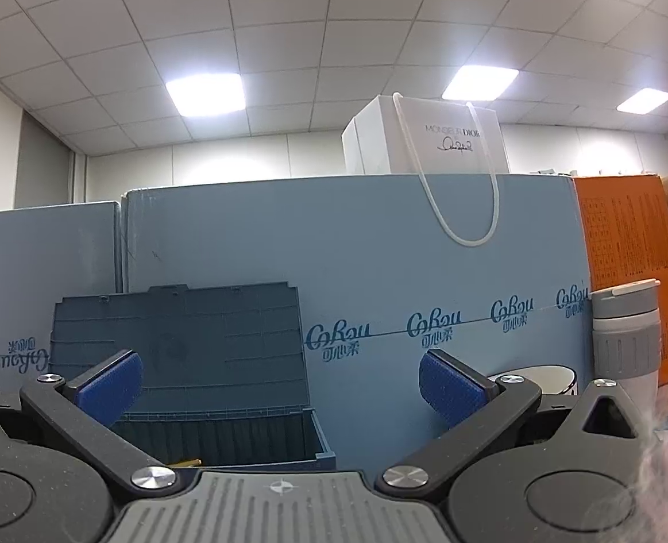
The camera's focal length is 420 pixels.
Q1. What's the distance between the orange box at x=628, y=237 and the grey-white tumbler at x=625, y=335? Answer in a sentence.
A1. From the orange box at x=628, y=237 to the grey-white tumbler at x=625, y=335 it is 0.179 metres.

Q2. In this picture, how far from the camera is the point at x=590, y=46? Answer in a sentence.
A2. From the viewpoint of this photo, the point at x=590, y=46 is 2.714 metres away.

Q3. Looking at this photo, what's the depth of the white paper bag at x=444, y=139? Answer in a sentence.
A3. As far as I can tell, the white paper bag at x=444, y=139 is 0.416 metres from the camera.

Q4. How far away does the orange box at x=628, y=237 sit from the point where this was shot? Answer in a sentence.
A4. The scene depth at the orange box at x=628, y=237 is 0.459 metres.

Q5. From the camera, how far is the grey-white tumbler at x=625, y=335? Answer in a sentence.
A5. From the lens, the grey-white tumbler at x=625, y=335 is about 0.347 metres away.

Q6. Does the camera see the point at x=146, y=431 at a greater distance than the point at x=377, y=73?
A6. No.

